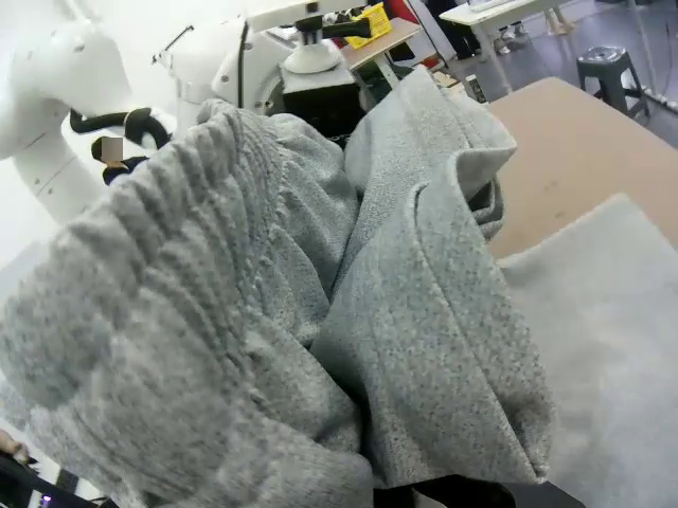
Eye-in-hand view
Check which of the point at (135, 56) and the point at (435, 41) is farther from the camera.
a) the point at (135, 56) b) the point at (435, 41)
b
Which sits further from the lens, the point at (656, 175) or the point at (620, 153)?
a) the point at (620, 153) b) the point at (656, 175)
a
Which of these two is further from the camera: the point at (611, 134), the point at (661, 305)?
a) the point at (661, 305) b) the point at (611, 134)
b
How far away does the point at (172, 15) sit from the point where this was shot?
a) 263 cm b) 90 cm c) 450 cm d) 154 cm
a
